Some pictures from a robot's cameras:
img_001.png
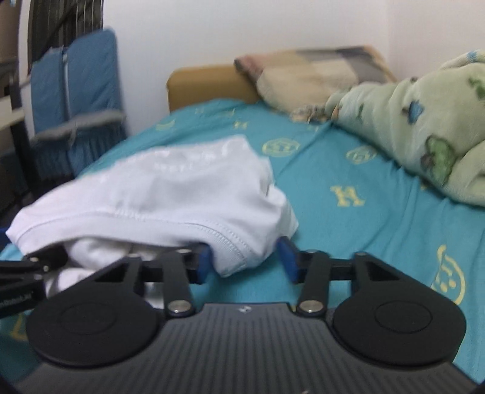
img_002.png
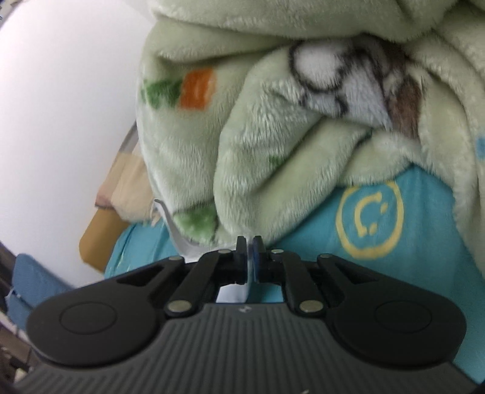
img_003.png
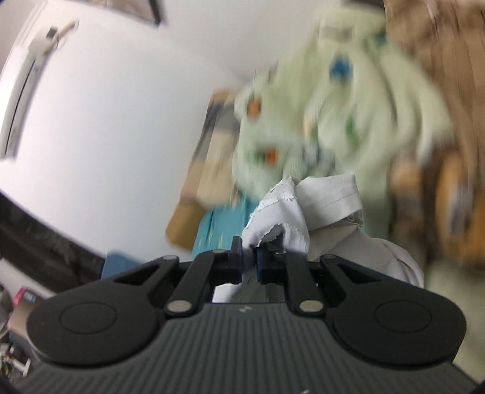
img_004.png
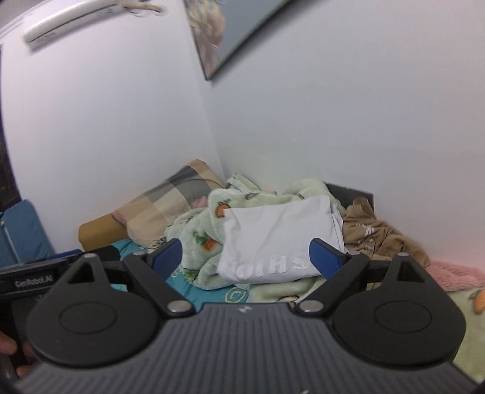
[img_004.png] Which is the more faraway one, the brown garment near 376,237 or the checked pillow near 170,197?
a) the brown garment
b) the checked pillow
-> b) the checked pillow
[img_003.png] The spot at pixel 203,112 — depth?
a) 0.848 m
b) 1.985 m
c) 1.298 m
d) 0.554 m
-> c) 1.298 m
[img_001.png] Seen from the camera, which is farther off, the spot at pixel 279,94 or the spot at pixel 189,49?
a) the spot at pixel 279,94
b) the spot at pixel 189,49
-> b) the spot at pixel 189,49
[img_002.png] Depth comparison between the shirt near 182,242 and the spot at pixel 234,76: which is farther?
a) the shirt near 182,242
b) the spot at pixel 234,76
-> a) the shirt near 182,242
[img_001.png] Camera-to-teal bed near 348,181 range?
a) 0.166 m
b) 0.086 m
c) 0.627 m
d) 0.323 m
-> d) 0.323 m
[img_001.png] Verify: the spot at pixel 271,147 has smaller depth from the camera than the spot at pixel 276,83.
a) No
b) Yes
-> b) Yes
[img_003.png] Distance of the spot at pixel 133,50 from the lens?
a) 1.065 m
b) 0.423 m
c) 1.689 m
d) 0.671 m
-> a) 1.065 m
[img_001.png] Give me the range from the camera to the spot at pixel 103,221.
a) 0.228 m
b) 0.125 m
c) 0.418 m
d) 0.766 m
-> b) 0.125 m
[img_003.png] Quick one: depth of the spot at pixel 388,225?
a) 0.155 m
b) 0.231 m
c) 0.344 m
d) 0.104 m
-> b) 0.231 m
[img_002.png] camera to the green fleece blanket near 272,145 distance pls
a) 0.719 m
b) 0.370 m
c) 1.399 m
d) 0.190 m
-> d) 0.190 m
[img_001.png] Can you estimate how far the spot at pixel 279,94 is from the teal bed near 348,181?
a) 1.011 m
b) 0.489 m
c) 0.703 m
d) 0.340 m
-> b) 0.489 m
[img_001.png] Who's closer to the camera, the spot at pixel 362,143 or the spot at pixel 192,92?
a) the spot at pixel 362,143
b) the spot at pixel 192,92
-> a) the spot at pixel 362,143
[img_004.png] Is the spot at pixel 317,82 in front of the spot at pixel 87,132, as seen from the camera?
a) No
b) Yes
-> b) Yes
